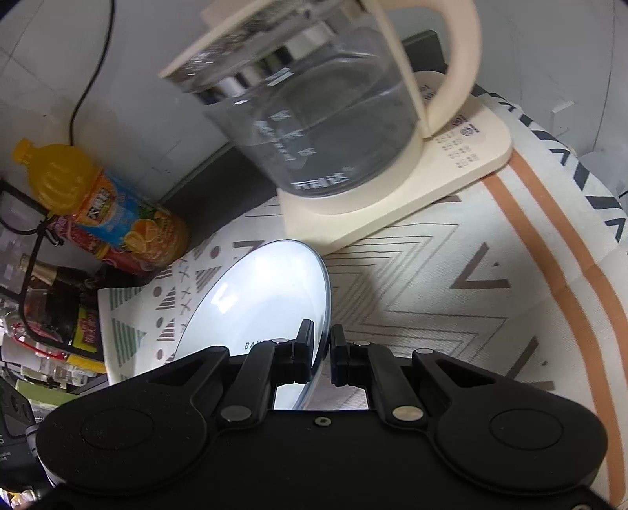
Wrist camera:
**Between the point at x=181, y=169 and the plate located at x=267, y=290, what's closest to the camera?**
The plate located at x=267, y=290.

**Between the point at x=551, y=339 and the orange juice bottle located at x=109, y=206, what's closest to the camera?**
The point at x=551, y=339.

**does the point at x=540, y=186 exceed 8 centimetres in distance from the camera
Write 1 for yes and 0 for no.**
1

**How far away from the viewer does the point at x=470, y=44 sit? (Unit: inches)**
Around 5.2 inches.

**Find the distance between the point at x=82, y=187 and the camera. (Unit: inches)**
Around 9.3 inches.

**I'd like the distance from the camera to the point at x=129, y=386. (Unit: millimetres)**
Around 57 millimetres.

